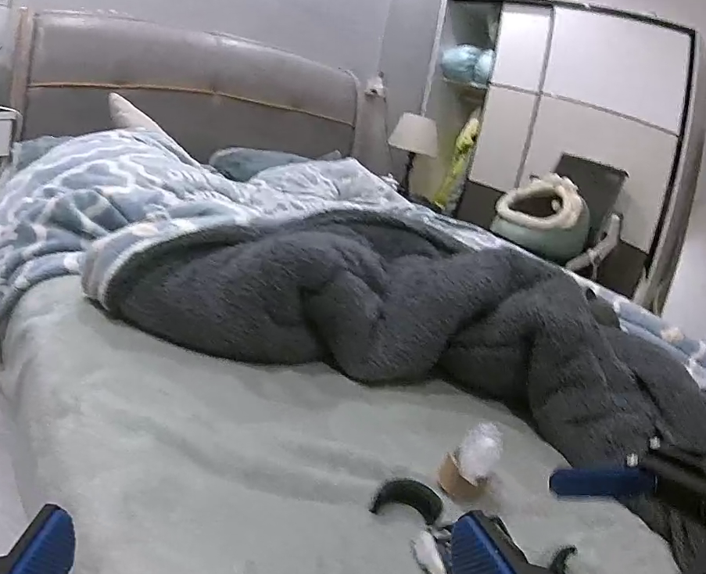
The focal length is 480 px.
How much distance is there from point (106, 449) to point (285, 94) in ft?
6.224

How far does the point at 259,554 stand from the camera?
250 mm

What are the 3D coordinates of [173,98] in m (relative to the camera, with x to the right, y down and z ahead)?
(-0.621, -0.726, 1.599)

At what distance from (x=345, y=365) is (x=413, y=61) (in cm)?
251.5

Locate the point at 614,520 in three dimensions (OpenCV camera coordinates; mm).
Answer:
(257, 197, 363)

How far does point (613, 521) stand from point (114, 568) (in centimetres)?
41.9

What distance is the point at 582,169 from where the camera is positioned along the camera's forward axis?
2.043 metres

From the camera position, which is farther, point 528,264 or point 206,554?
point 528,264

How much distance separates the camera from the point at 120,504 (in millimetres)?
273

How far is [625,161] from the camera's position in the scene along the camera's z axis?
192.7 centimetres

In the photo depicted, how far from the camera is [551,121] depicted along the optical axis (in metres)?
2.207

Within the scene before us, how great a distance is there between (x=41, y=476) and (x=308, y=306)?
1.033 feet

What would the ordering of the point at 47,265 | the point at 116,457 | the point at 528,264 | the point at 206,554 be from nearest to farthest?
the point at 206,554 < the point at 116,457 < the point at 528,264 < the point at 47,265

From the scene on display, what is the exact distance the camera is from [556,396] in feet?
1.555

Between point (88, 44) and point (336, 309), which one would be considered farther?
point (88, 44)

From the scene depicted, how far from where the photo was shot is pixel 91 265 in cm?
49.1

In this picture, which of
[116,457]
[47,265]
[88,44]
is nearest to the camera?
[116,457]

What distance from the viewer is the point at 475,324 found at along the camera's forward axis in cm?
52.2

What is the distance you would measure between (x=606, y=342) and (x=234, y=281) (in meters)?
0.441

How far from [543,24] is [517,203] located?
1.098 m

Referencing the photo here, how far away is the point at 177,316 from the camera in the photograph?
458 mm

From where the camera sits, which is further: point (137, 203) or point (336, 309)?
point (137, 203)

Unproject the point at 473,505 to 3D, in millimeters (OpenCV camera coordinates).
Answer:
(101, 165, 343)
